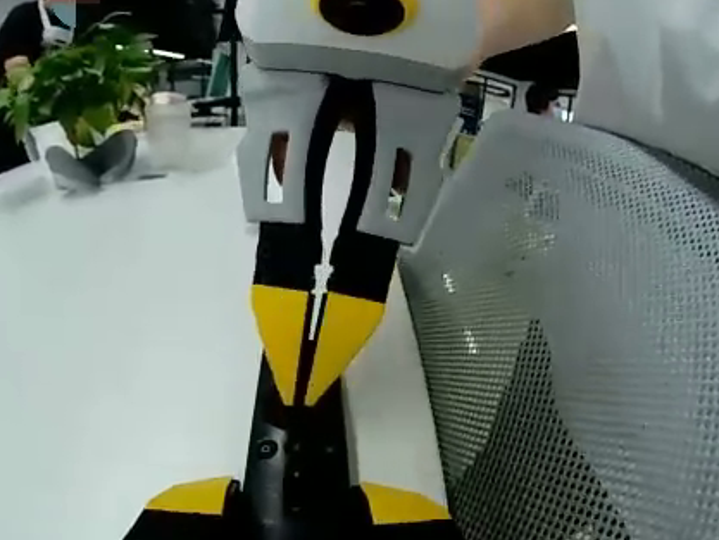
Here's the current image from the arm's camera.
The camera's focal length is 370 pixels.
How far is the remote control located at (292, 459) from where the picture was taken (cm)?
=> Around 10.9 centimeters.
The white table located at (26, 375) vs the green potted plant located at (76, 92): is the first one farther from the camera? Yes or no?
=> No.
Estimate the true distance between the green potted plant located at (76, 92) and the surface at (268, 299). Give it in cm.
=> Around 61.0 centimeters.
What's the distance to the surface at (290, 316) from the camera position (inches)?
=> Around 4.8 inches.
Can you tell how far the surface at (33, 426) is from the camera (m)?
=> Around 0.107 meters.
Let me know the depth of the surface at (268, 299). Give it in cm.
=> Around 12.1 centimeters.
